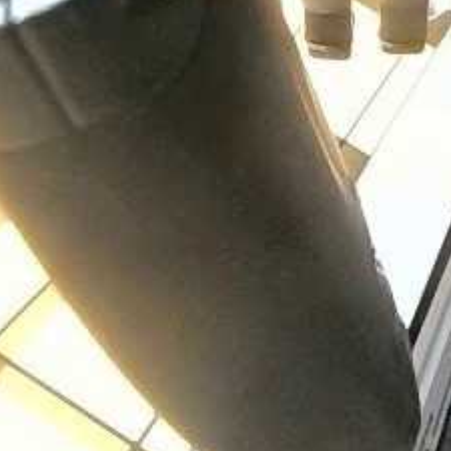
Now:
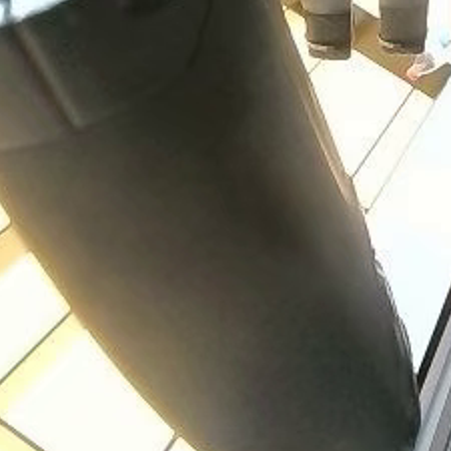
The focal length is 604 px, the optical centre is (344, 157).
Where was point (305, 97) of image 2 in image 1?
on the gripper
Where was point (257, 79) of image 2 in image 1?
on the gripper
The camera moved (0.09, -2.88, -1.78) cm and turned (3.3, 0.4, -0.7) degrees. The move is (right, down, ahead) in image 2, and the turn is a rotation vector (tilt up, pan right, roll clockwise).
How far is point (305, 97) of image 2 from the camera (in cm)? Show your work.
In image 1: it moves with the camera, so can't triangulate
Estimated depth ≈ 7.0 cm
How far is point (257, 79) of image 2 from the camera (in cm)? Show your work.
In image 1: it moves with the camera, so can't triangulate
Estimated depth ≈ 6.2 cm
